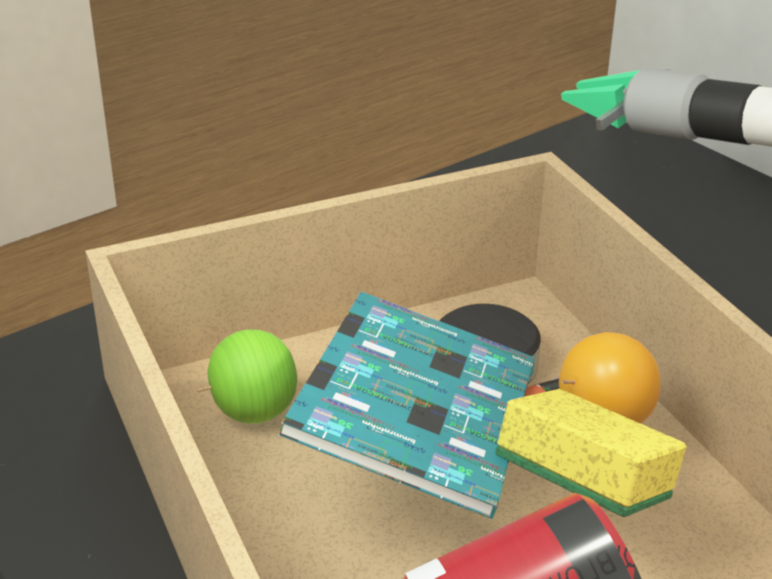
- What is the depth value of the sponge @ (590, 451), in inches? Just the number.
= 29.0
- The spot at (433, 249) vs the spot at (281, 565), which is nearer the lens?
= spot at (281, 565)
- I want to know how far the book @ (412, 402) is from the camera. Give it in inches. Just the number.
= 31.8
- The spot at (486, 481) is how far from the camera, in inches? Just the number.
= 29.6
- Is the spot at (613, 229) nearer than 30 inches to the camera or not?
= No.
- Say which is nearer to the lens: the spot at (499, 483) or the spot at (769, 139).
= spot at (499, 483)
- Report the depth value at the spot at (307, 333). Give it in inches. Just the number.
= 40.2
